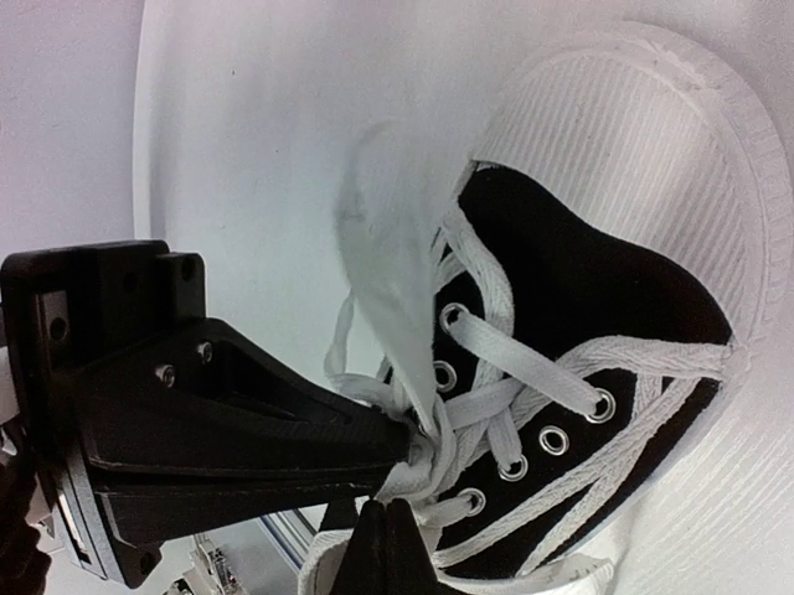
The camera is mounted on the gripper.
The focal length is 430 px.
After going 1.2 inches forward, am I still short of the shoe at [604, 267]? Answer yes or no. No
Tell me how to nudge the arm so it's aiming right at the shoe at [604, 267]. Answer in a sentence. Relative to where the gripper currently aims, the shoe at [604, 267] lies 1.8 inches right and 2.2 inches up.
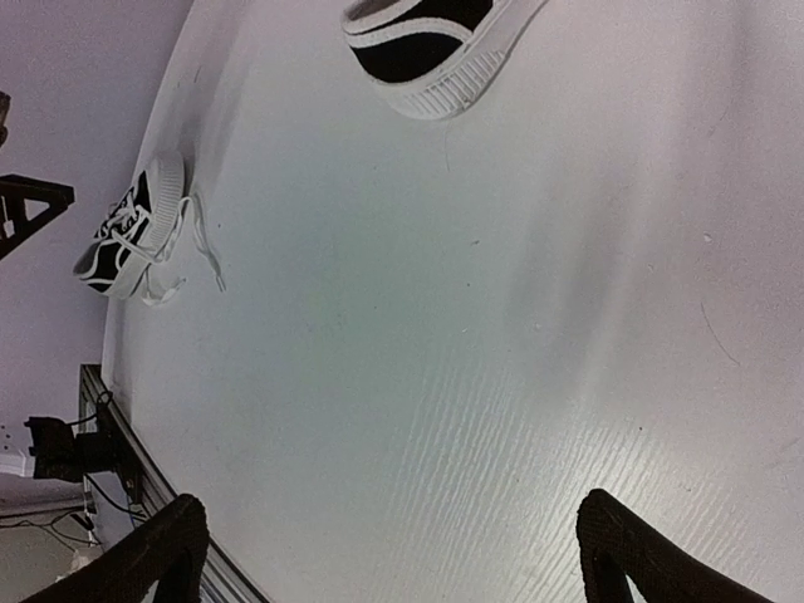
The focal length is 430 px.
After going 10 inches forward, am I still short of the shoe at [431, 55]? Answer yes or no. No
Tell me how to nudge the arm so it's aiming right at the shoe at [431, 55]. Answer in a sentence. Relative to where the gripper currently aims, the shoe at [431, 55] lies 0.7 inches right and 4.5 inches up.
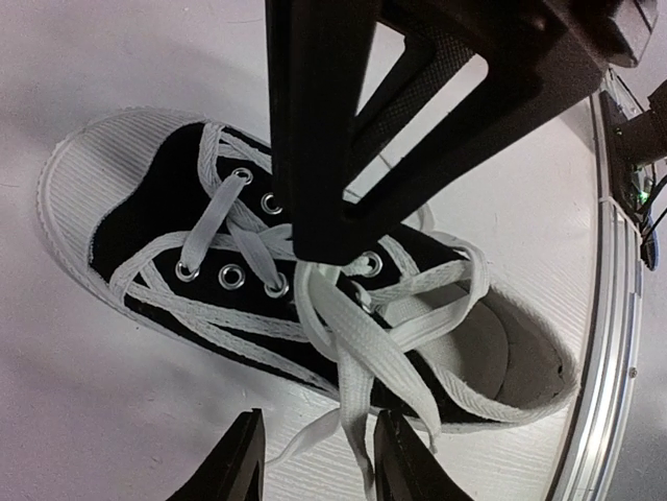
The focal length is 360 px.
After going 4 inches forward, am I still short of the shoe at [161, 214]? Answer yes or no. No
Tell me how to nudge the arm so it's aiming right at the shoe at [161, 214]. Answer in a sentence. Relative to where the gripper currently aims, the shoe at [161, 214] lies 2.4 inches left and 1.8 inches up.
